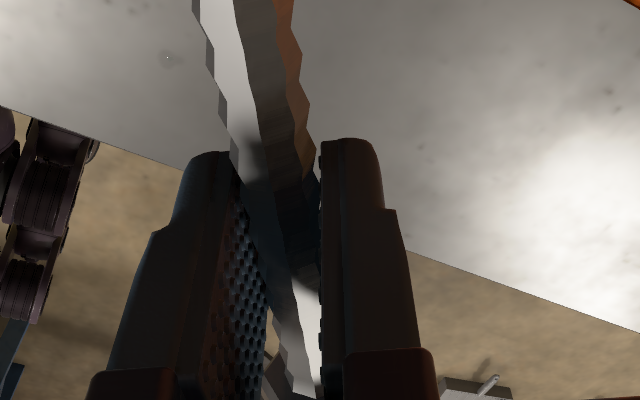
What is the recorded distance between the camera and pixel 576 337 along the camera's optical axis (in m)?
1.910

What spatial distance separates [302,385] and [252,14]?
0.295 feet

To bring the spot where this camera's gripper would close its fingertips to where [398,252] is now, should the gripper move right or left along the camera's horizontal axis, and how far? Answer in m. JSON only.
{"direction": "right", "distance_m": 0.018}

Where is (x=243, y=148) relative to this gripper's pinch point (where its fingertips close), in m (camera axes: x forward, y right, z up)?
(-0.028, -0.007, 0.012)

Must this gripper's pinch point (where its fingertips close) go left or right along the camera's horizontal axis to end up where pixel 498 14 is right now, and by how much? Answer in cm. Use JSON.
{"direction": "right", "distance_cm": 8.9}

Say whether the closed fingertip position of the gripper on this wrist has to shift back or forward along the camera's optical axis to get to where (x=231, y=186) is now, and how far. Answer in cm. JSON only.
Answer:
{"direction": "back", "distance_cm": 2.0}

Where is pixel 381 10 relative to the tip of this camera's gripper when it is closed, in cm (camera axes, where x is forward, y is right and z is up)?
(15.1, 3.4, 9.1)

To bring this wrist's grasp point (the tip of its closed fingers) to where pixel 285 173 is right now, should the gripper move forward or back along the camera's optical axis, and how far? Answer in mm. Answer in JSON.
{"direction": "back", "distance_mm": 27}

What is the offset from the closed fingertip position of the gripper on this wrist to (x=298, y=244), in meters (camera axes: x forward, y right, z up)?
(-0.016, 0.002, -0.005)

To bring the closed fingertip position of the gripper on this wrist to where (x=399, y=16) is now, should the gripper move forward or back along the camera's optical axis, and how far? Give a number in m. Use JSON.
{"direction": "forward", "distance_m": 0.153}

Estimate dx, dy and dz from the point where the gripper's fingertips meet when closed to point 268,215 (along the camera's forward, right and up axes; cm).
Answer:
(-2.1, -0.3, 0.0)

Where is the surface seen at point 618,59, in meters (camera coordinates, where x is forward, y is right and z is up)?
(0.298, 0.146, 0.069)

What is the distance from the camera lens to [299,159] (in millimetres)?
104

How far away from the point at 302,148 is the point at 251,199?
0.014 metres

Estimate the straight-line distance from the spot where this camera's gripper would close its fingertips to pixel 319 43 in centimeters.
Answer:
18.0

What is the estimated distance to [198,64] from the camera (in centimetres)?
30.0

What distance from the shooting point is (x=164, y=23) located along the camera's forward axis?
28.6 centimetres

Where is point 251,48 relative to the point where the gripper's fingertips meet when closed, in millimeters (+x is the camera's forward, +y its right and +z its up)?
(-40, -4, 26)

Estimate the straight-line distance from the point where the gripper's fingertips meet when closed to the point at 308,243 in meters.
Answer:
0.017
